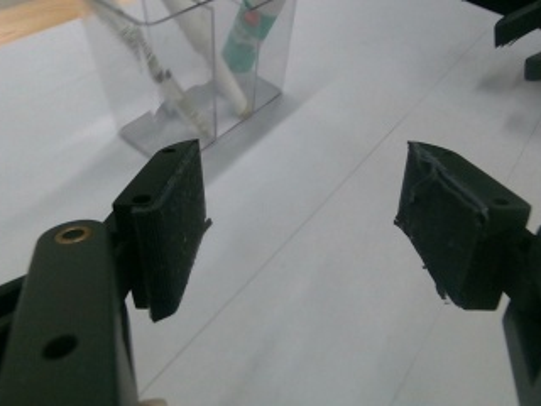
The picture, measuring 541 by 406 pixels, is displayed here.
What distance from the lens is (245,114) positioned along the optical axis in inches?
10.95

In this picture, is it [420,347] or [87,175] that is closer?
[420,347]

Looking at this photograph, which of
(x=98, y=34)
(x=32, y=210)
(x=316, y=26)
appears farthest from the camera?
(x=316, y=26)

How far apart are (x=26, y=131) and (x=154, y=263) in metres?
0.23

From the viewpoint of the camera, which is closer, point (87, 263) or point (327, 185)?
point (87, 263)

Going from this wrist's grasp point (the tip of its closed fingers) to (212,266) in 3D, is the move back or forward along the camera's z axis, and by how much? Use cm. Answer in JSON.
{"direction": "forward", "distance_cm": 9.8}

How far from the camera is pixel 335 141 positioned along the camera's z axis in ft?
0.91

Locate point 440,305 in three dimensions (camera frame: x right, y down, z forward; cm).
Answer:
(9.6, 5.8, 20.4)

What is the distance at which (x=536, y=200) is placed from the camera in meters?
0.26

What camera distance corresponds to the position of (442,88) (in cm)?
33.8

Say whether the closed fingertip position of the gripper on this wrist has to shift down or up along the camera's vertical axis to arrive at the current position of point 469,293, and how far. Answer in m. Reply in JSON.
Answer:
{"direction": "down", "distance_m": 0.026}

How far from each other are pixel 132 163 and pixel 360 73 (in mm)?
220

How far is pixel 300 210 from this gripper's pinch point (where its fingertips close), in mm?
128

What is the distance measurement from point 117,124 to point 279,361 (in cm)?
18.9

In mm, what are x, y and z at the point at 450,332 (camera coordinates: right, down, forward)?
(97, 70, 195)

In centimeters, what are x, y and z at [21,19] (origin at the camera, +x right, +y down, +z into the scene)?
(-25.3, -18.6, 37.5)

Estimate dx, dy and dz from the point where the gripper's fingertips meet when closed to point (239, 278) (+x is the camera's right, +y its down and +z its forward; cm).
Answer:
(-2.4, 4.6, 9.5)

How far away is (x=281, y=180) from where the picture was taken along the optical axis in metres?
0.25

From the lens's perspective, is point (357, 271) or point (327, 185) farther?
point (327, 185)

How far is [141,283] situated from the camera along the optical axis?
3.39 inches

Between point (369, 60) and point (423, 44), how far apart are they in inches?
3.11

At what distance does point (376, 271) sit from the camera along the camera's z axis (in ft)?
0.70

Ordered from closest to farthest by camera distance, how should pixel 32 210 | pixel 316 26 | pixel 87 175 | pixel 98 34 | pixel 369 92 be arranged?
pixel 98 34, pixel 32 210, pixel 87 175, pixel 369 92, pixel 316 26

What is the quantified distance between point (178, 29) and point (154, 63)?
2.0cm

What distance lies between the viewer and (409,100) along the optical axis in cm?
32.1

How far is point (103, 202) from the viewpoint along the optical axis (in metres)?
0.23

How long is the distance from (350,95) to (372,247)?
15.2 cm
